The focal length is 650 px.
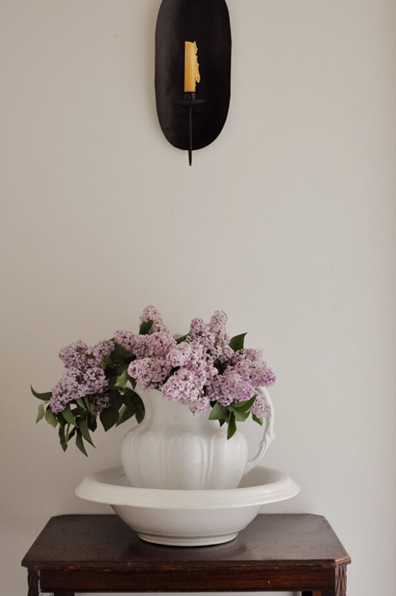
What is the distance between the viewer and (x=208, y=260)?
4.66 feet

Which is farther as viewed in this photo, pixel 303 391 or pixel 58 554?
pixel 303 391

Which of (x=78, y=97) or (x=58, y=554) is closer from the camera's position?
(x=58, y=554)

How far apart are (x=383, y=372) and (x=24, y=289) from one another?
0.80 m

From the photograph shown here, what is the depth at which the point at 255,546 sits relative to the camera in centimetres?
115

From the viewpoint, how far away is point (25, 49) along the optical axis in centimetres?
144

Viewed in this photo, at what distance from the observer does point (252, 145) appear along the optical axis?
1.43 m

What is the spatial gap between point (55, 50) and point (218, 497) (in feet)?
3.33

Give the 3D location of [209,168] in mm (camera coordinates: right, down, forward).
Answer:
(26, -285, 1428)

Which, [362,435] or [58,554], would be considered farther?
[362,435]

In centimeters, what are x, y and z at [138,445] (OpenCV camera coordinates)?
(-11, 26, 115)

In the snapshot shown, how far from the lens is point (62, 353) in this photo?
116 centimetres

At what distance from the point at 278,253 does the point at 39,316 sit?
54 centimetres

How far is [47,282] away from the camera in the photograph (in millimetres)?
1418

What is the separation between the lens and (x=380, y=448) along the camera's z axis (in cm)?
140

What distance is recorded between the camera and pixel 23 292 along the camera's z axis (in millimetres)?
1417

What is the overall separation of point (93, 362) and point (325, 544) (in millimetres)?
521

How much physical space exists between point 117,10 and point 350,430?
1.05 metres

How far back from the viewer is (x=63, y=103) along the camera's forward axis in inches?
56.4

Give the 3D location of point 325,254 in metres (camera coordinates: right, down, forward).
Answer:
(0.28, -0.09, 1.42)

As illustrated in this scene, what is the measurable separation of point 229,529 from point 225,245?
590mm
